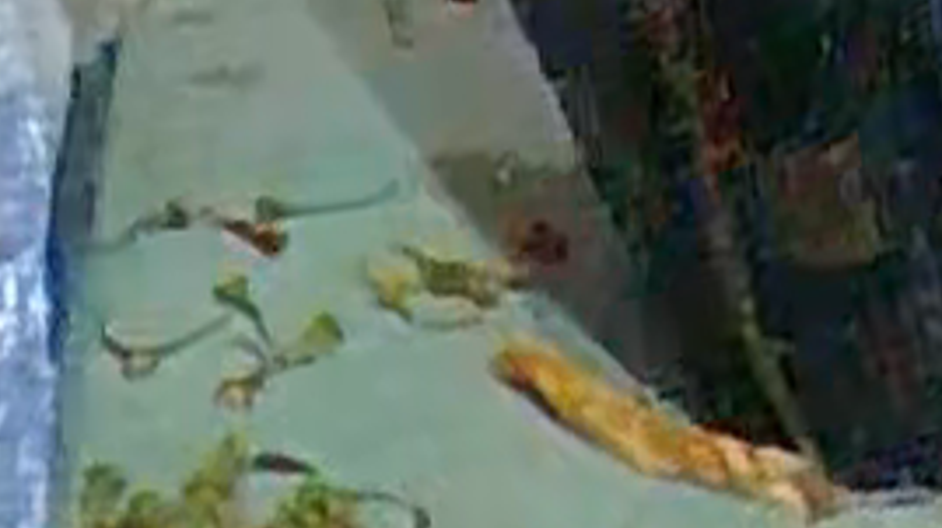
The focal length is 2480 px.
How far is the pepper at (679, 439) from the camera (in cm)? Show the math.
Opposite edges: (493, 361), (832, 515)
Real size ~ 10.3 cm
Size in the image = sqrt((832 - 493)**2 + (515 - 361)**2) = 372 px
Depth = focal length * real size / size in the image = 2480 * 10.3 / 372 = 68.7 cm
